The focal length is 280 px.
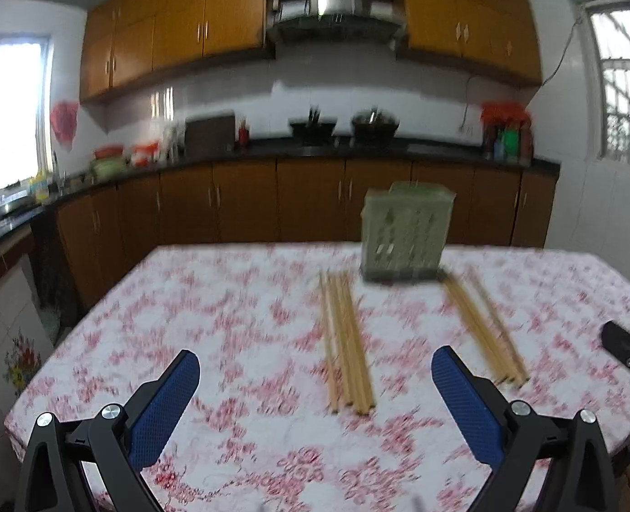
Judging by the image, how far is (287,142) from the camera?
6.419 ft

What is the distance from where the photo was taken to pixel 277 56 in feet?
5.573

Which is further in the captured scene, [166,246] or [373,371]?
[166,246]

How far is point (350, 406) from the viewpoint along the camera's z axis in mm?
228

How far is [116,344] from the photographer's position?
0.943ft

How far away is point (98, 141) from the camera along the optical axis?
5.927ft

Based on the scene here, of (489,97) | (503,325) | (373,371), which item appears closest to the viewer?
(373,371)

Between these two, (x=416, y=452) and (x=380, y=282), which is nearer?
(x=416, y=452)

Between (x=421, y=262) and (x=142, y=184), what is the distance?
1769mm

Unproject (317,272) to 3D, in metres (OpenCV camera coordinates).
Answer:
(0.005, 0.027, 0.469)

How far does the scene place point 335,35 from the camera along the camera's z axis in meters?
1.467

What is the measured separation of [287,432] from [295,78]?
7.053 feet

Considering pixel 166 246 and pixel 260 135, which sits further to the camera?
pixel 260 135

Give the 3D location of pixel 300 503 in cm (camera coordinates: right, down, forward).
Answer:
(-1.1, 17.6, 14.1)

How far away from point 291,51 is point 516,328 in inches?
85.69

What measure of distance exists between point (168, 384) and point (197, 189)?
166.5cm

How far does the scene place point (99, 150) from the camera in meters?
1.661

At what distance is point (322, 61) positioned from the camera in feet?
5.611

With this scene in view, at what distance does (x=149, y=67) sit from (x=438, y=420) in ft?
7.507

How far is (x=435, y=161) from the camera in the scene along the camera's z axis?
144.7 centimetres

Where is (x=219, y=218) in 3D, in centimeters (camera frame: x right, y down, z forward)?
(-58.0, -23.1, 162.1)

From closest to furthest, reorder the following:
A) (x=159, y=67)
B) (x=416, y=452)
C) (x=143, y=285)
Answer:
1. (x=416, y=452)
2. (x=143, y=285)
3. (x=159, y=67)

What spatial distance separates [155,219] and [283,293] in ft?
5.275
